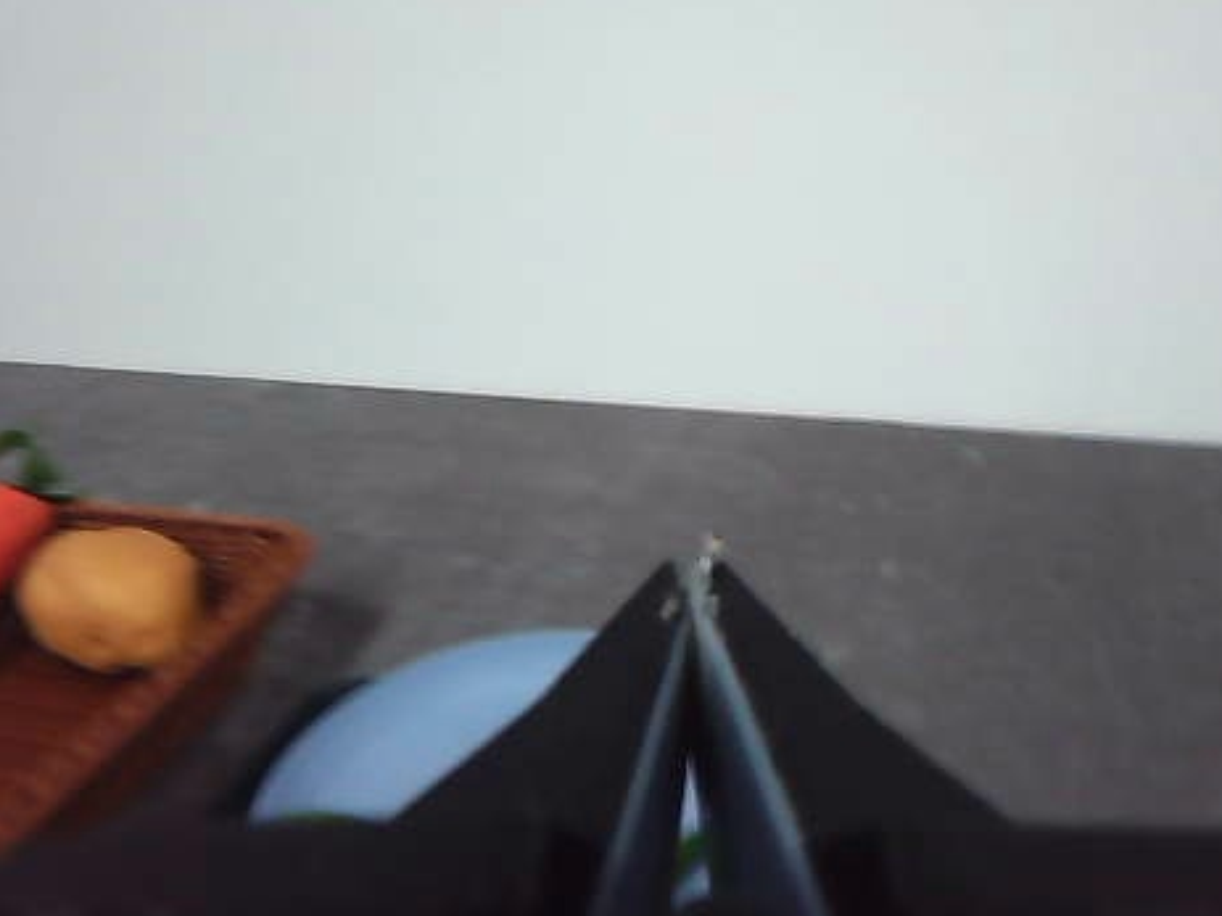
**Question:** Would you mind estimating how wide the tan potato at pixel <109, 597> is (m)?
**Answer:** ~0.079 m

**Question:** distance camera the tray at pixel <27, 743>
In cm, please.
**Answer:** ~50.8 cm

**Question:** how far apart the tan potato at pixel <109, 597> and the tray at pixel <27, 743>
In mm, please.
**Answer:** ~67 mm

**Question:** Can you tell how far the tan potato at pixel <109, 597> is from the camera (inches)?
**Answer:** ~20.6 in

